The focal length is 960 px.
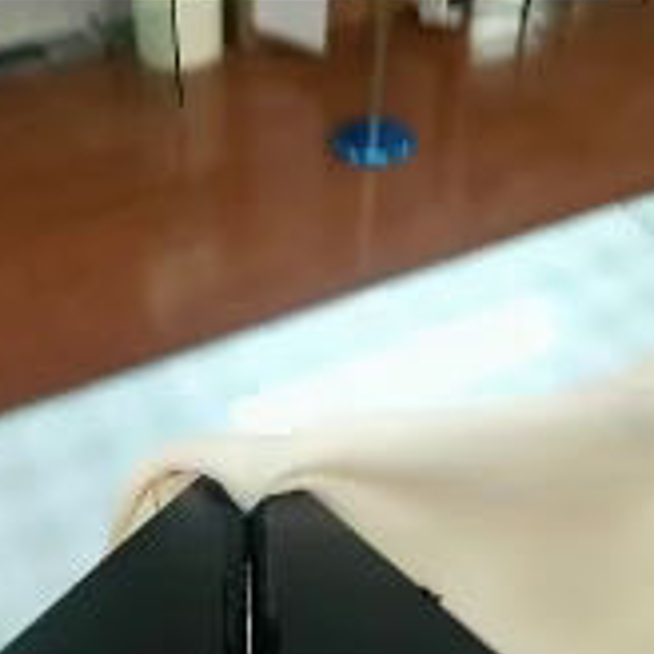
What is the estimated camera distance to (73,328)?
81.50 inches

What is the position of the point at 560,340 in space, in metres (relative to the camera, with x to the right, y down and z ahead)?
(0.243, 0.015, 1.021)

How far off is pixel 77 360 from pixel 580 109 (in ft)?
5.414

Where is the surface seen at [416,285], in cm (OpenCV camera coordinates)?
(9.9, -4.7, 107.8)

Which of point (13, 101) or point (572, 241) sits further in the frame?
point (13, 101)

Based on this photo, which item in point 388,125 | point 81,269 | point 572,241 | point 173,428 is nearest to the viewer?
point 173,428

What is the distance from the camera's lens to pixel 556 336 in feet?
3.361

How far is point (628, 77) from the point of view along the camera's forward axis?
2967 mm

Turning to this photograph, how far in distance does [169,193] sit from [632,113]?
4.420 feet

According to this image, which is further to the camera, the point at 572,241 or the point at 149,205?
the point at 149,205

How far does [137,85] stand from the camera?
288.4 cm

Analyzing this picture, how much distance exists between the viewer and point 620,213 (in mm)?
1183

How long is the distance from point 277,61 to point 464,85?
0.577 metres

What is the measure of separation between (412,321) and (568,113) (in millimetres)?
1963

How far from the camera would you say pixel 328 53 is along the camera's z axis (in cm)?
301.7

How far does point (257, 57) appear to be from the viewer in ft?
9.844

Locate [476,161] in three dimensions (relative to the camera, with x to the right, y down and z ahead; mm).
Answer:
(399, -444, 2612)

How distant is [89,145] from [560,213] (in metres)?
1.271

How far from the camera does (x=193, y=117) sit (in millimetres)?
2735

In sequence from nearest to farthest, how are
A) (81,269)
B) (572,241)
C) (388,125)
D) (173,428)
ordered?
1. (173,428)
2. (572,241)
3. (81,269)
4. (388,125)

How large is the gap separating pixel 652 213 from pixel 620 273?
12.8 centimetres

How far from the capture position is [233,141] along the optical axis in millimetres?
2644

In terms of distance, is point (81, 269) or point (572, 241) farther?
point (81, 269)
